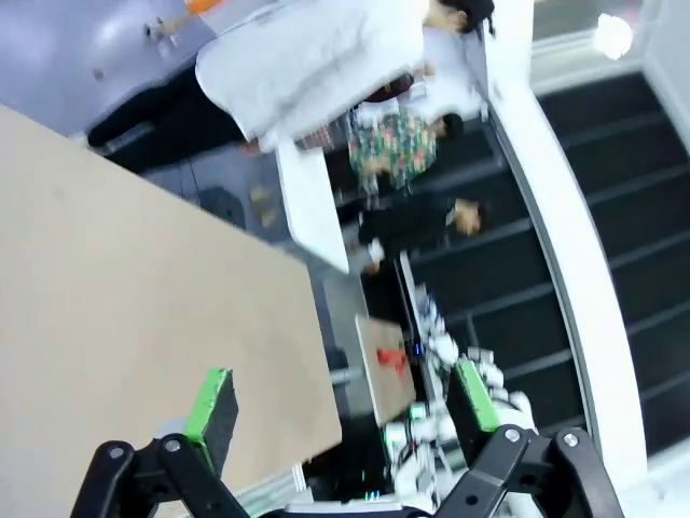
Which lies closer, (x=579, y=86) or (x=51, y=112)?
(x=51, y=112)

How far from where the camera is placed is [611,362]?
363.1 centimetres

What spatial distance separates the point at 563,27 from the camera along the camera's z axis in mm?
3250

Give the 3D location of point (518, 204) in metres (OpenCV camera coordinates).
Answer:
(2.158, -0.749, 4.485)

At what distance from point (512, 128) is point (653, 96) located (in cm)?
221.7

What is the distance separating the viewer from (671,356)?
3.311 meters

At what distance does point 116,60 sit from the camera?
179.2 cm

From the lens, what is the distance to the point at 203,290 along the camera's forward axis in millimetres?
759

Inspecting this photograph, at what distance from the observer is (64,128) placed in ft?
4.527

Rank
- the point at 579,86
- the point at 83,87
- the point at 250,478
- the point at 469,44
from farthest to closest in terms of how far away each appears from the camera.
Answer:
the point at 579,86 > the point at 469,44 > the point at 83,87 > the point at 250,478

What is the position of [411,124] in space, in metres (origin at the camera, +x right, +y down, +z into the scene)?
(0.447, -0.930, 2.456)

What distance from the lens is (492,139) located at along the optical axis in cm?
465.8

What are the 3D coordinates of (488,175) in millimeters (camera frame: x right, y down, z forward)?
(1839, -1135, 4643)

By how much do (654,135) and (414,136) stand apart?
379.0cm

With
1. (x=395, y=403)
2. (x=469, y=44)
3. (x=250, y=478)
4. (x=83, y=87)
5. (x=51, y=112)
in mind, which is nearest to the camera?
(x=250, y=478)

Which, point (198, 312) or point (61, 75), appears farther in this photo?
point (61, 75)

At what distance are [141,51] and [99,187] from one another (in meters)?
2.149

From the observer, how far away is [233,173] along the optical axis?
2.748 meters

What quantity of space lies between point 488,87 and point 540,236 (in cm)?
185.5

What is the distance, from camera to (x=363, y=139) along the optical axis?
2.530m

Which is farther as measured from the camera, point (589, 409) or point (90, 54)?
point (589, 409)

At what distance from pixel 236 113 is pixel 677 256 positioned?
490.9cm

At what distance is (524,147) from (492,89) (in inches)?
32.36
